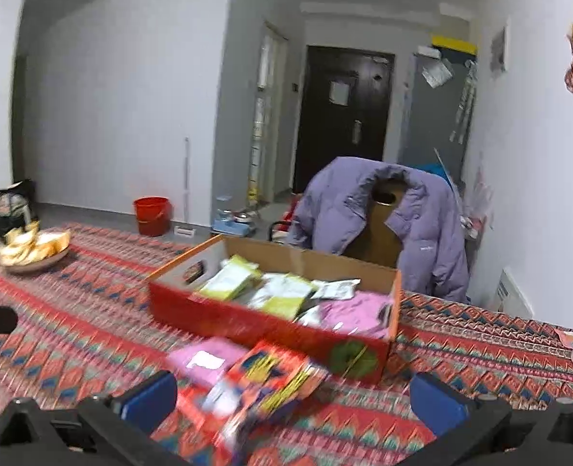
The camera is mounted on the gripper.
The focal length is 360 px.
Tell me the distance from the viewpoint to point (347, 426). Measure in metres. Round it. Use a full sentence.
As far as I can tell, point (347, 426) is 0.3 m from the camera.
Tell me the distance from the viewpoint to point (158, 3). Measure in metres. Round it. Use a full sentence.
As far as I can tell, point (158, 3) is 2.6 m from the camera.
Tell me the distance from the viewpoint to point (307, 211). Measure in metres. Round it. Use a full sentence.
As far as I can tell, point (307, 211) is 1.4 m from the camera.
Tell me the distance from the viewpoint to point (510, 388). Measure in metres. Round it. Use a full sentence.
As far as I can tell, point (510, 388) is 0.4 m from the camera.
